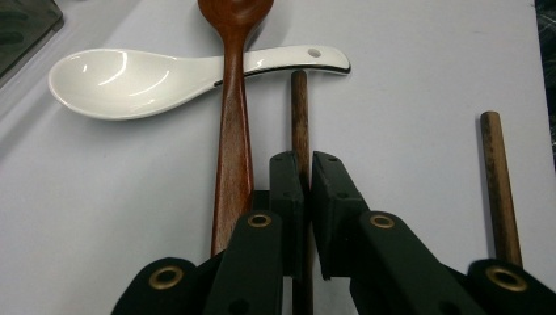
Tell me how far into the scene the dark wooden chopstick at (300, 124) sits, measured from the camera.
About 12.0cm.

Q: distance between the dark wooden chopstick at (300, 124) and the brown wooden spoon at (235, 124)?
About 2.7cm.

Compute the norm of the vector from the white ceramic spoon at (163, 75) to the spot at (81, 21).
About 8.3cm.

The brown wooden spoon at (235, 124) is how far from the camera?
About 11.4cm.

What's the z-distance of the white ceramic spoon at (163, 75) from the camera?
About 13.5cm.

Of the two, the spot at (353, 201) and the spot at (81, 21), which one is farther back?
The spot at (81, 21).

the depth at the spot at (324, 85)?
About 14.2cm.

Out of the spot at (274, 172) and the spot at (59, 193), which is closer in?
The spot at (274, 172).

